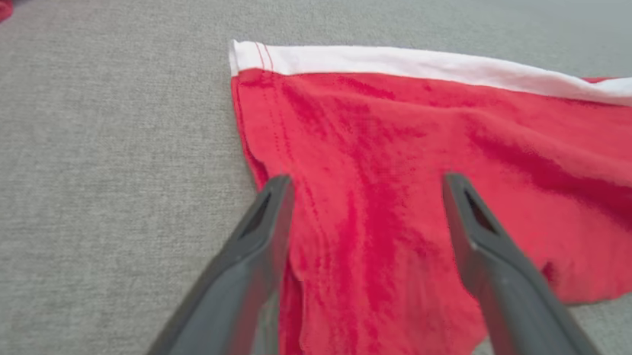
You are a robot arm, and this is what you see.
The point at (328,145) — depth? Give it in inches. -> Around 6.9 in
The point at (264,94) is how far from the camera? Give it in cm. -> Around 18.4 cm
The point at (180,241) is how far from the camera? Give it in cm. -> Around 14.8 cm
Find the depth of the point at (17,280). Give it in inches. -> Around 5.3 in
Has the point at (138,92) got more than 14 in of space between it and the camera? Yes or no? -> No
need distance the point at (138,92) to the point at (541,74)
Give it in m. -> Around 0.220 m
